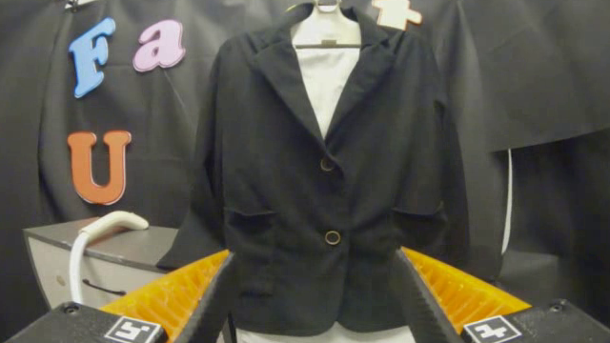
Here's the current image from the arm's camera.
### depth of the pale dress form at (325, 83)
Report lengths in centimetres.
49.7 centimetres

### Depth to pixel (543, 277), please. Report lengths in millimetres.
638 millimetres

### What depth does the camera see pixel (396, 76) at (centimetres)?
48.3 centimetres

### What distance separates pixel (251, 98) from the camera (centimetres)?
48.4 centimetres

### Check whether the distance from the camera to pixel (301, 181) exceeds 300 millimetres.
yep

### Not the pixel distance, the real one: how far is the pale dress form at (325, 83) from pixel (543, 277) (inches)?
34.3 inches

